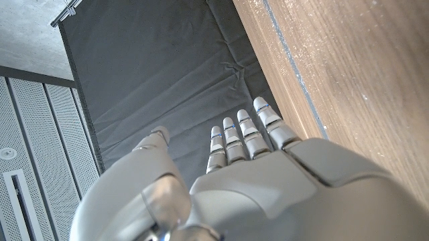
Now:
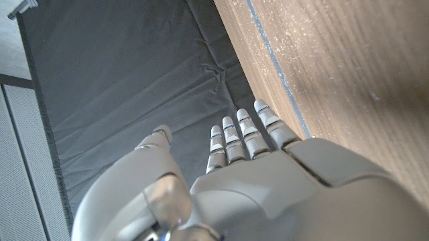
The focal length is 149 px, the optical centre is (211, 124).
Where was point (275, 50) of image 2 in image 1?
[294, 56]
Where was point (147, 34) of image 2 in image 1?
[172, 36]
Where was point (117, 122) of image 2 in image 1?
[148, 116]
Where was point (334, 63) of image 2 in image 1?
[339, 72]
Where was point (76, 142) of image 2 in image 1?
[113, 133]
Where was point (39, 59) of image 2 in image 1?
[79, 62]
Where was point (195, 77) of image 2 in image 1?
[216, 75]
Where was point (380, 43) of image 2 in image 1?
[365, 64]
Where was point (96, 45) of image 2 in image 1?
[127, 47]
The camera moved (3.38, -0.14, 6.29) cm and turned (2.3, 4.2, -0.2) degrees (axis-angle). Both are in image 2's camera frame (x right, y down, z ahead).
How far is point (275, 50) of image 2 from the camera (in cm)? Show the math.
In image 1: (294, 56)
Lens distortion: small, but non-square pixels can throw off triangulation
Estimated depth ≈ 21.4 cm
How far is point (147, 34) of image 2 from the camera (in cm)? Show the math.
In image 1: (172, 36)
Lens distortion: small, but non-square pixels can throw off triangulation
Estimated depth ≈ 58.0 cm
